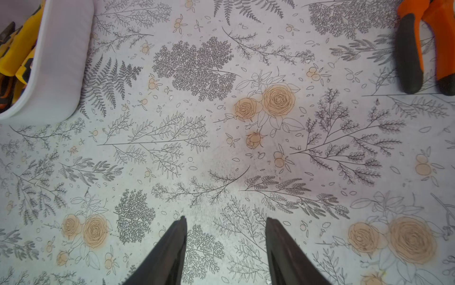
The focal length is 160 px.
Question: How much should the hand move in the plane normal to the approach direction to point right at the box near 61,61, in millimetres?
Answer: Go 220 mm to the left and 79 mm up.

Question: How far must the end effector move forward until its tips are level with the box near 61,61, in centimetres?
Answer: Around 17.0 cm to go.

